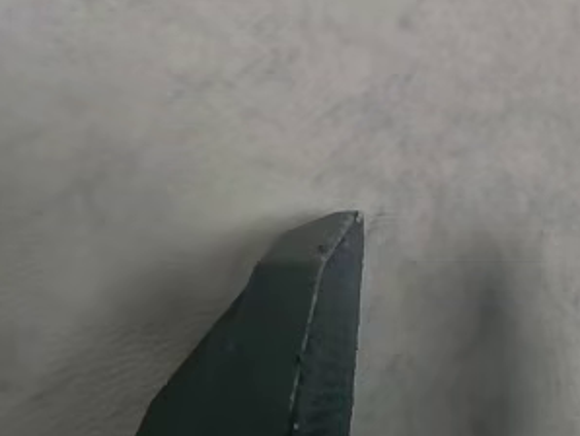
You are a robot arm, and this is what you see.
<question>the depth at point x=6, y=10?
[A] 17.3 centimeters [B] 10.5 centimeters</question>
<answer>B</answer>
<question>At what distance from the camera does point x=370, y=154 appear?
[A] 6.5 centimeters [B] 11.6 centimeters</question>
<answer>B</answer>
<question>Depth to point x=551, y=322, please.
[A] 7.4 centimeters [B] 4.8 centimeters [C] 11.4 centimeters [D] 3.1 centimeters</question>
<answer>C</answer>
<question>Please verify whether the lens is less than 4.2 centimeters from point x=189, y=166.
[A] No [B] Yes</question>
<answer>A</answer>
